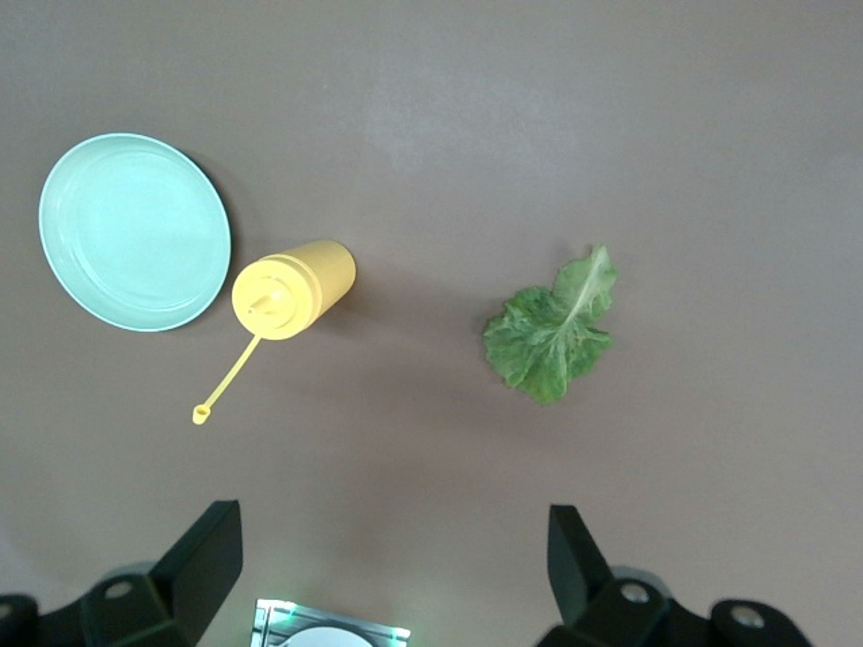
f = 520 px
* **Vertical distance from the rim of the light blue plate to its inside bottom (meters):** 0.016
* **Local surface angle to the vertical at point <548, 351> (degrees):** 85
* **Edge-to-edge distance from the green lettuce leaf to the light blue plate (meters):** 0.273
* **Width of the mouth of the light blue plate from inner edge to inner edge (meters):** 0.187
